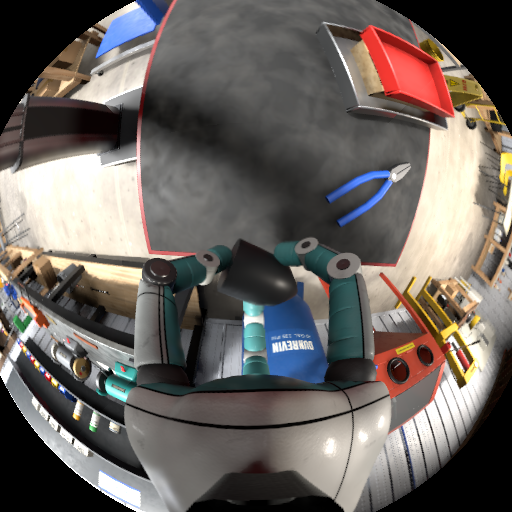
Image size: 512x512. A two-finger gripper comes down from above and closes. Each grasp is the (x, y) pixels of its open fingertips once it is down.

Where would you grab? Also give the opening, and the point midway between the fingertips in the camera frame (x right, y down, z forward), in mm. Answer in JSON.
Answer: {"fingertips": [[363, 162], [376, 209]], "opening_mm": 80, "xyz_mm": [173, -103, 200]}

